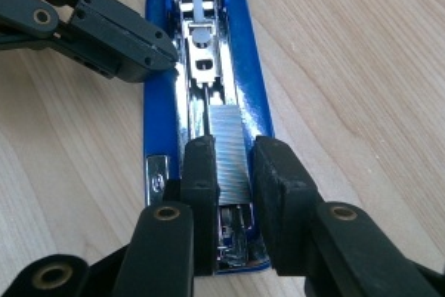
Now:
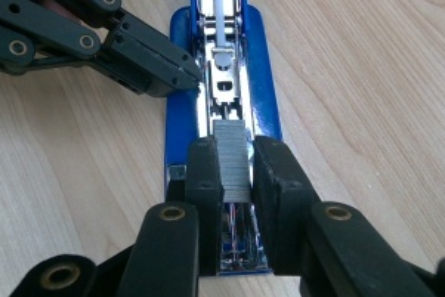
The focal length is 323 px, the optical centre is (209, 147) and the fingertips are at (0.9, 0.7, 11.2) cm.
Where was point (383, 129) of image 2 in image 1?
[381, 108]
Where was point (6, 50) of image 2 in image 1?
out of view
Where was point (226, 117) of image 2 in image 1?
[208, 100]
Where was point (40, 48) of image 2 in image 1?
out of view
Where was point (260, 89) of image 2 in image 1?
[246, 69]
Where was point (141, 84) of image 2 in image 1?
[110, 67]
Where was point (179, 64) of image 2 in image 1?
[152, 42]
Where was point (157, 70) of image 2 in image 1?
[127, 48]
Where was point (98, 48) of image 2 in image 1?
[56, 24]
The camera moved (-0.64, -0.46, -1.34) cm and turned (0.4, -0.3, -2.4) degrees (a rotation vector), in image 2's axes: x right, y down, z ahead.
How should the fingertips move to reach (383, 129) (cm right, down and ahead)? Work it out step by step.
Match in image 1: (381, 108)
Lens distortion: small
With the camera's turn undone = (381, 108) rotated by (-0.4, 0.3, 2.4) degrees = (384, 117)
Shift in y = 117 − 129 = -12 px
Pixels from centre = 117 − 147 = -30 px
Depth = (focal length × move down − pixels from centre × move ahead) ÷ shift = (323 × (-0.46) − (-30) × (-1.34)) ÷ (-12) = (-148.58 − 40.2) ÷ (-12) = -188.78 ÷ (-12) = 15.7 cm
Right of the camera = (x − centre x) × depth ÷ focal length = (383 − 209) × 15.7 ÷ 323 = 8.5 cm
Down from the camera = (y − centre y) × depth ÷ focal length = (129 − 147) × 15.7 ÷ 323 = -0.9 cm
From the fingertips = (right, down, depth) − fingertips = (8.5, -0.9, 15.7) − (0.9, 0.7, 11.2) = (7.6, -1.6, 4.5) cm
Between the fingers? no
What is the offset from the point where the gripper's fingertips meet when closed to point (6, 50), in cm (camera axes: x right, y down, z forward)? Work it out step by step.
Match in image 1: out of view, so can't triangulate
Estimated depth ≈ 10.0 cm
Right of the camera = (x − centre x) × depth ÷ focal length = (6 − 209) × 10.0 ÷ 323 = -6.3 cm
Down from the camera = (y − centre y) × depth ÷ focal length = (50 − 147) × 10.0 ÷ 323 = -3.0 cm
From the fingertips = (right, down, depth) − fingertips = (-6.3, -3.0, 10.0) − (0.9, 0.7, 11.2) = (-7.2, -3.7, -1.2) cm
Between the fingers? no
